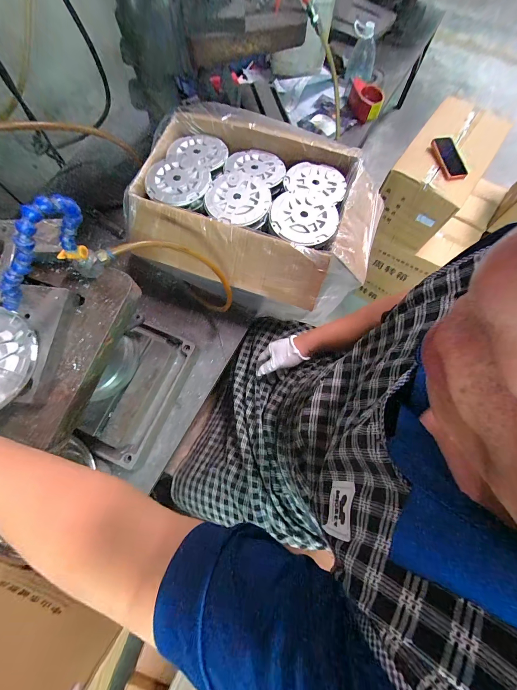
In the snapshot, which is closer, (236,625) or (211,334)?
(236,625)

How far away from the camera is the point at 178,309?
69.7cm

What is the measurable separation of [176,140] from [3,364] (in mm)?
600

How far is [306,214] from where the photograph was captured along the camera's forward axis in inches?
21.59

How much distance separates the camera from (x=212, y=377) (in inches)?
26.48

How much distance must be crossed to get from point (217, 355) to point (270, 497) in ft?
1.109

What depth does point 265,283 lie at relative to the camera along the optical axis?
568mm

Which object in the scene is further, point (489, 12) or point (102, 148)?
point (489, 12)

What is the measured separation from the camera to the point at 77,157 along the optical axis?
0.825 meters

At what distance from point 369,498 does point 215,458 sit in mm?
499

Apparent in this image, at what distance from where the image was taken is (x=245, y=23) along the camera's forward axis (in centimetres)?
55.6

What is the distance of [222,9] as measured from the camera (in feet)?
1.824

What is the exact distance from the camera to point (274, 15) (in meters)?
0.571

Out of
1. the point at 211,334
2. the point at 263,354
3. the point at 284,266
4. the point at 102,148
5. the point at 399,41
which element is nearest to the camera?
the point at 284,266

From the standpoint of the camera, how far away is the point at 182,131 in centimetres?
63.9

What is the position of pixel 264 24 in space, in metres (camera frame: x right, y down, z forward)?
(0.012, -0.644, 0.549)

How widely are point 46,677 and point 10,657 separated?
6.1 centimetres

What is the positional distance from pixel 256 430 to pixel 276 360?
0.151m

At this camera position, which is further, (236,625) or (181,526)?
(181,526)

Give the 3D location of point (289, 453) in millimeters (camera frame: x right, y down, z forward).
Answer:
(46, 162, 408)

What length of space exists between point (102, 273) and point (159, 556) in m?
0.352

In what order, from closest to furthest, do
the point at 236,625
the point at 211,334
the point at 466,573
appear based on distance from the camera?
the point at 466,573 < the point at 236,625 < the point at 211,334

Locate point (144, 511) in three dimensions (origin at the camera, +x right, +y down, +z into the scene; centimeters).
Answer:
(-11.1, 16.1, 26.4)
